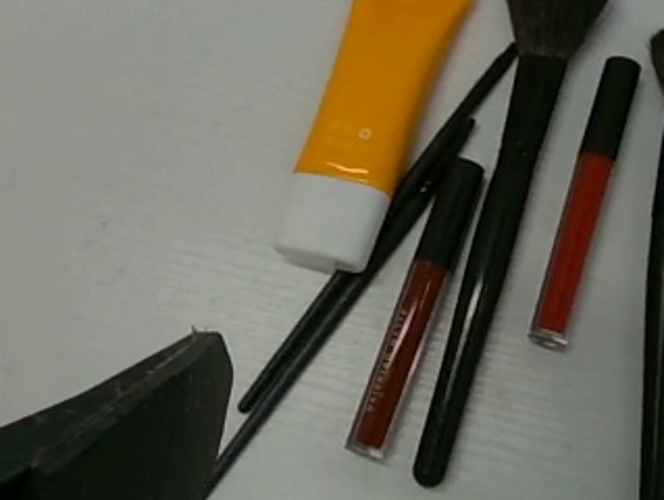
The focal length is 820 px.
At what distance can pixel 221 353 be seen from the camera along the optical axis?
0.493 ft

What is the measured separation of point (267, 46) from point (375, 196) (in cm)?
8.2

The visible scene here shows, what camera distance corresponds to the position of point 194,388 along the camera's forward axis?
0.14 m

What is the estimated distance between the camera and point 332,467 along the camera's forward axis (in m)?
0.27

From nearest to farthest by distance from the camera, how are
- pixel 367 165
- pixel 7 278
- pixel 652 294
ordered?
pixel 652 294 < pixel 367 165 < pixel 7 278

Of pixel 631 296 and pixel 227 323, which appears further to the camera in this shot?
pixel 227 323

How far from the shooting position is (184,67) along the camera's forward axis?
31.9 centimetres

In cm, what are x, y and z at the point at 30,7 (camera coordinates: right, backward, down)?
(-11.8, -34.0, -9.6)

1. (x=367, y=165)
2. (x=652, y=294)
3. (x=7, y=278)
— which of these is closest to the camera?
(x=652, y=294)

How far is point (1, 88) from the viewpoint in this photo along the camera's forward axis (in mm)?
333

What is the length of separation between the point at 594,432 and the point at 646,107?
0.376 ft

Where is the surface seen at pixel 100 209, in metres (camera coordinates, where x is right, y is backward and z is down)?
(-0.082, -0.310, -0.015)

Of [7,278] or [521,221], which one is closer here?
[521,221]

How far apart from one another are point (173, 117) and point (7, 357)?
0.10m

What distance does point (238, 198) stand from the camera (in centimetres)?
30.0

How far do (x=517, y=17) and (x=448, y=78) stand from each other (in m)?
0.03

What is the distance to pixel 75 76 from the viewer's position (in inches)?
12.89

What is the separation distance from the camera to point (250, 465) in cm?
27.4

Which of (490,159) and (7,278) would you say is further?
(7,278)

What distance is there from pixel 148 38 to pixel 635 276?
0.665 ft

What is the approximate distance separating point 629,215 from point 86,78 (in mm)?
209

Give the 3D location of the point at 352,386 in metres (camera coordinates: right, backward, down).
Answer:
(0.007, -0.274, 0.045)

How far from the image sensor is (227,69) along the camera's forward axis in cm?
31.5
